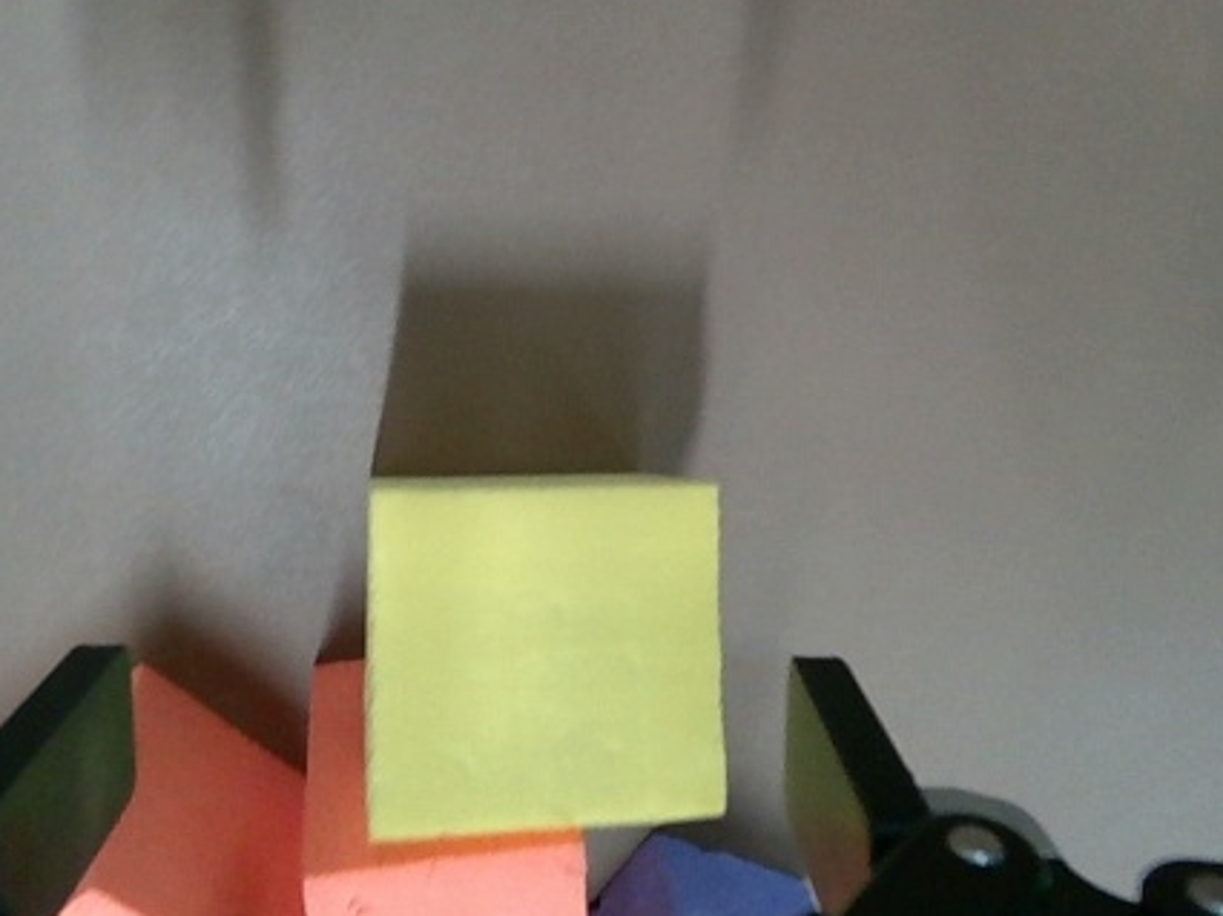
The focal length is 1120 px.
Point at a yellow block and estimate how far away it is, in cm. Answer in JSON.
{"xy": [544, 610], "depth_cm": 19.9}
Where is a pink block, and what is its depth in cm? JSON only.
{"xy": [480, 900], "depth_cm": 23.3}
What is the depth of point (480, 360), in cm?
24.6
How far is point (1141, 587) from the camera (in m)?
0.30
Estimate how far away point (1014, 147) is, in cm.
24.1
